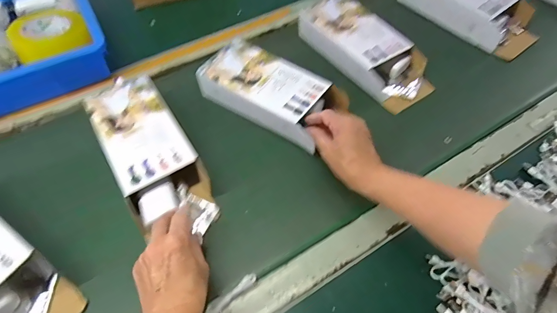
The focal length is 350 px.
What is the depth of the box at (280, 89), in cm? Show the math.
Edges: (227, 44), (346, 108)
True span ≈ 21.1 cm
Span in pixels = sqrt((346 - 227)^2 + (108 - 44)^2) = 135 px
Depth = focal length * true span / span in pixels = 350 * 21.1 / 135 = 54.7 cm
